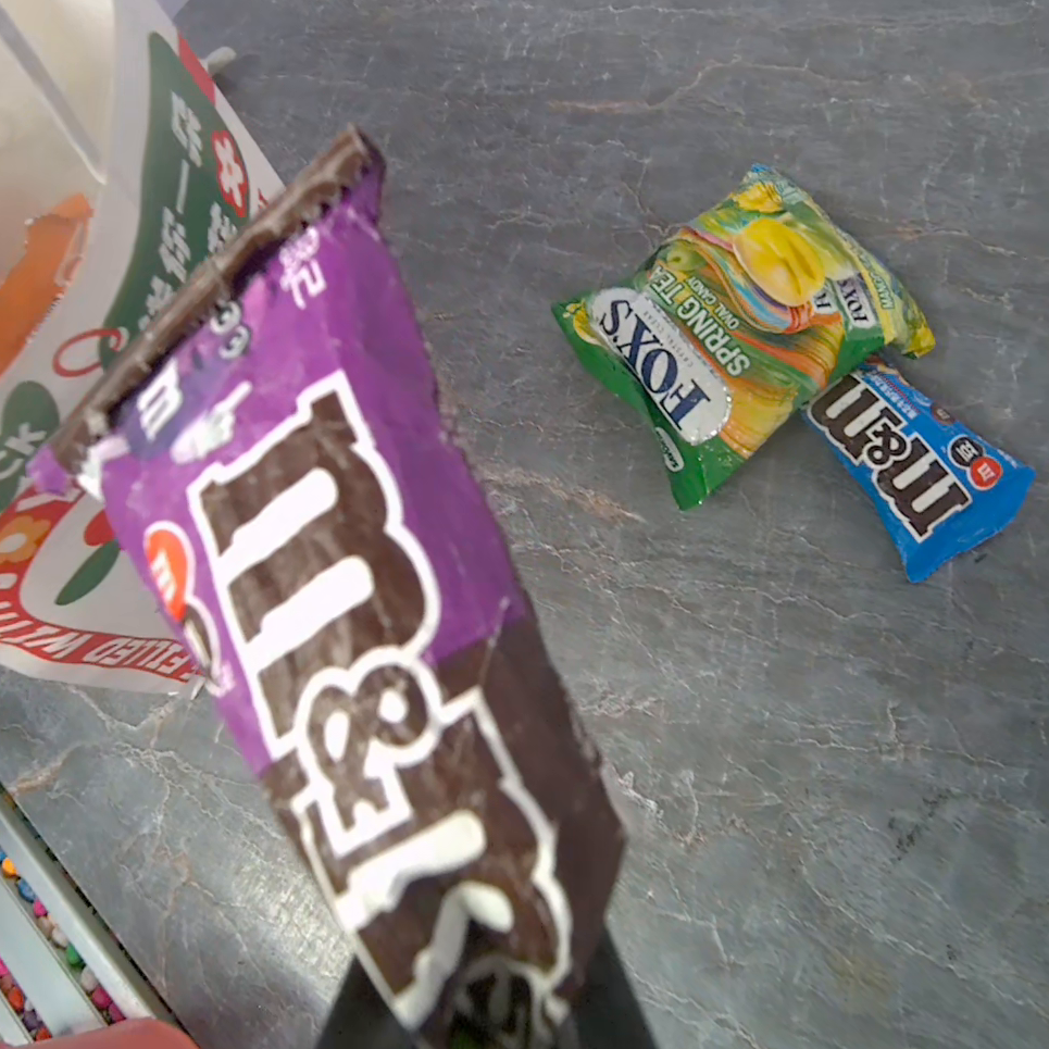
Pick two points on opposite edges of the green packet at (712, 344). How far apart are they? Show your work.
Real size: about 12.8 cm
Endpoints: (628, 402), (860, 244)
Size in pixels = sqrt((860 - 628)^2 + (402 - 244)^2) = 281 px
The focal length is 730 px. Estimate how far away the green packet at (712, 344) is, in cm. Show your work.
Depth = focal length * real size / size in pixels = 730 * 12.8 / 281 = 33.3 cm
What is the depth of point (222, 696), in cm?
7.5
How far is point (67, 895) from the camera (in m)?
0.375
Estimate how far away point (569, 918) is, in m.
0.068
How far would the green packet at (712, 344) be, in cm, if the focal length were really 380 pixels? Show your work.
Depth = focal length * real size / size in pixels = 380 * 12.8 / 281 = 17.3 cm
